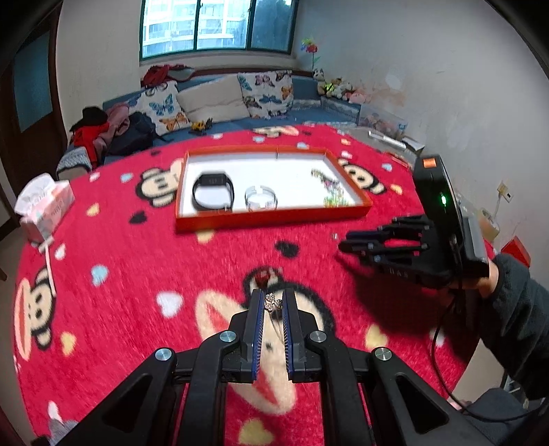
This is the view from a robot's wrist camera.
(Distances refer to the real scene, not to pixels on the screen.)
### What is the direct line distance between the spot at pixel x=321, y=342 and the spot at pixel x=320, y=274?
7.0 in.

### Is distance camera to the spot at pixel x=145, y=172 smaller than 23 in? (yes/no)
Yes.

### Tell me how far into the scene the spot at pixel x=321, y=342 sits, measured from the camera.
2.9 in.

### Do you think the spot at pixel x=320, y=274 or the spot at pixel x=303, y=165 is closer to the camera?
The spot at pixel x=320, y=274.

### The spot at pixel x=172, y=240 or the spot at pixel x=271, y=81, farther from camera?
The spot at pixel x=271, y=81.

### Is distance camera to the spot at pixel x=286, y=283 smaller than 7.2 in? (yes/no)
No.

